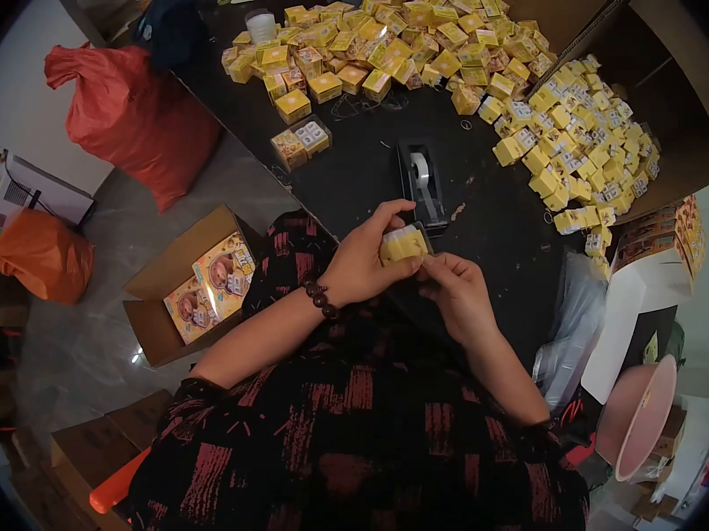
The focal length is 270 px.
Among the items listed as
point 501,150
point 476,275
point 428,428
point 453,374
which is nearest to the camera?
point 428,428

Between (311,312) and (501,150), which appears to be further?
(501,150)

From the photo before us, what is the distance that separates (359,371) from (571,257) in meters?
0.488

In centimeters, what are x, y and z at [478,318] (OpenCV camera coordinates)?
(13.9, 6.0, 27.9)

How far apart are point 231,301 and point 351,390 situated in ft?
1.852

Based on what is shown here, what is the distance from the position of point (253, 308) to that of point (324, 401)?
0.916ft

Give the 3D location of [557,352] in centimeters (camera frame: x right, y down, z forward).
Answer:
(37.9, 16.3, 38.5)

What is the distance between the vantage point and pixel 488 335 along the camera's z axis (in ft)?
0.913

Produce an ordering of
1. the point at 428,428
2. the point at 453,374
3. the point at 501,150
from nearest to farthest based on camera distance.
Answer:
1. the point at 428,428
2. the point at 453,374
3. the point at 501,150

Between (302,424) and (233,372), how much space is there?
13.3 centimetres

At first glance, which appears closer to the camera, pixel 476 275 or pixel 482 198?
pixel 476 275

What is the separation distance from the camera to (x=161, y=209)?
99.9 cm

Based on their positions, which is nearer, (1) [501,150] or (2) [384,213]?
(2) [384,213]

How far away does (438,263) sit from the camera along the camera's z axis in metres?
0.304

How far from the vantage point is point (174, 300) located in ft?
2.503

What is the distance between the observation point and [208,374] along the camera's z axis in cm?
27.9

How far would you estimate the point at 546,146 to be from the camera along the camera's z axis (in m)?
0.396

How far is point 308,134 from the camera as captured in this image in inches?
15.61

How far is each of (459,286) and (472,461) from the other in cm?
18.7

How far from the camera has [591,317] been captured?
37.9 centimetres

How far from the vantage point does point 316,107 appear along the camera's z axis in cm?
44.6

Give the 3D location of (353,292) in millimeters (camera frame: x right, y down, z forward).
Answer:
(-1, 30, 306)

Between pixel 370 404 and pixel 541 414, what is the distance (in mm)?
263
